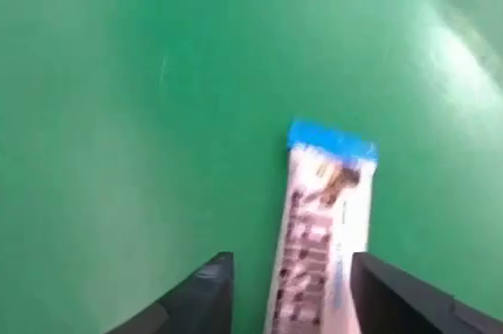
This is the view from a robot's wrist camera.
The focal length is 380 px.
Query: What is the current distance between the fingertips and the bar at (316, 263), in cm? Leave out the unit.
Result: 1.3
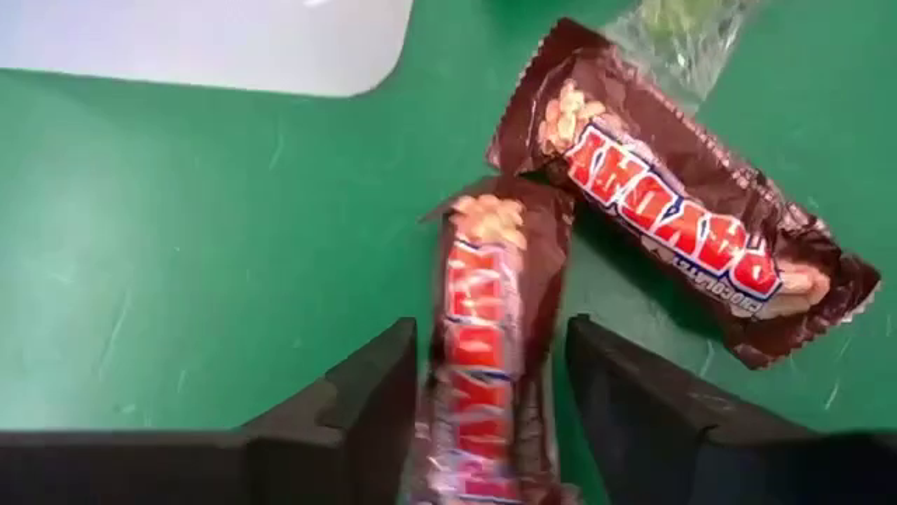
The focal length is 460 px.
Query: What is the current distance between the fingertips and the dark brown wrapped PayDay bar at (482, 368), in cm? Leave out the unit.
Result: 1.6
